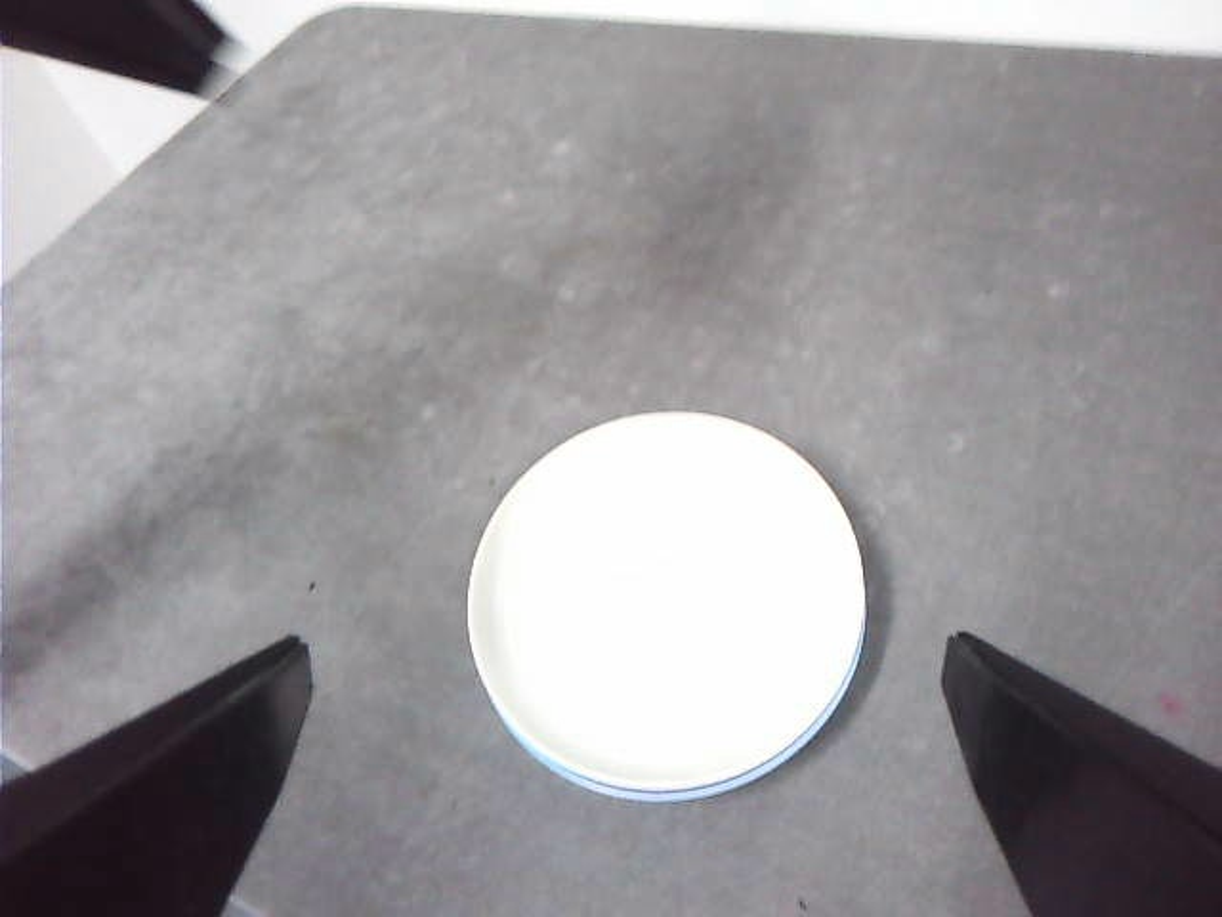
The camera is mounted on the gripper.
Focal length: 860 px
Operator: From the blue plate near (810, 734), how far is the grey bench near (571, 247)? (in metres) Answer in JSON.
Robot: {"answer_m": 0.402}
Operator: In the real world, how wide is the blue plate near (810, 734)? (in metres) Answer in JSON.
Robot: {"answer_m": 0.207}
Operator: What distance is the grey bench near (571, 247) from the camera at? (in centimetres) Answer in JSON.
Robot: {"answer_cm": 65.0}
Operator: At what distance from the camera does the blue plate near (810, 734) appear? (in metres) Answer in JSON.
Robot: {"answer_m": 0.398}
